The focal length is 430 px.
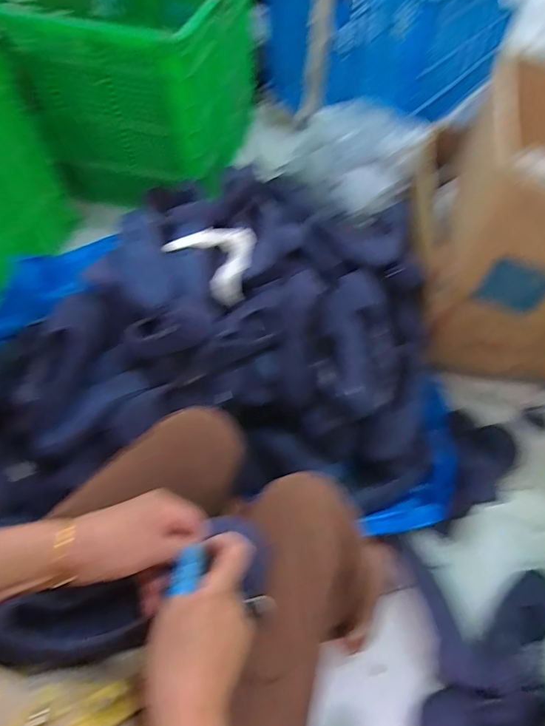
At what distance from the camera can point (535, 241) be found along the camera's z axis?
67.4 cm

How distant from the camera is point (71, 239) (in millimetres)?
1309

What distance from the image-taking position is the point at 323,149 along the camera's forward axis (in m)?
1.38

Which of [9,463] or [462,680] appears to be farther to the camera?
[9,463]

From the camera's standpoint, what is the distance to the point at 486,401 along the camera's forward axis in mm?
1143

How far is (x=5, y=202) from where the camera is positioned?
4.201ft

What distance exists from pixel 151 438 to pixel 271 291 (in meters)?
0.45

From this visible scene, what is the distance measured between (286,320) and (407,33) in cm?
129.4

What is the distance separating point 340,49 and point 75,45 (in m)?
0.92

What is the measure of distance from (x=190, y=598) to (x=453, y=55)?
1840 mm

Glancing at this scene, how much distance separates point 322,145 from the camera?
4.546 ft

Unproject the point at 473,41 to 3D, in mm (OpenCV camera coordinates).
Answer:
(764, -1226, 1495)

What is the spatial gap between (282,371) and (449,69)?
1.43 metres

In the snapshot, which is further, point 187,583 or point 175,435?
point 175,435

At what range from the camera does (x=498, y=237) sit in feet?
2.30

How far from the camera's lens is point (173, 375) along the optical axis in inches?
33.00

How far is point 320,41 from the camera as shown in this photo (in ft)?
4.68

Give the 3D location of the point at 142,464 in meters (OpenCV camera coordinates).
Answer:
(-0.150, 0.115, 0.531)

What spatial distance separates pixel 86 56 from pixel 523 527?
1.47 meters

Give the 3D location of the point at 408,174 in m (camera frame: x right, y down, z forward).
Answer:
(0.427, -0.592, 1.285)

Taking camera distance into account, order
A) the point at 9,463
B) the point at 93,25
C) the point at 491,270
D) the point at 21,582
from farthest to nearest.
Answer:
the point at 93,25, the point at 9,463, the point at 491,270, the point at 21,582

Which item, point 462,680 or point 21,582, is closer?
point 21,582

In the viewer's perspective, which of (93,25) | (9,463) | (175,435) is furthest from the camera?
(93,25)
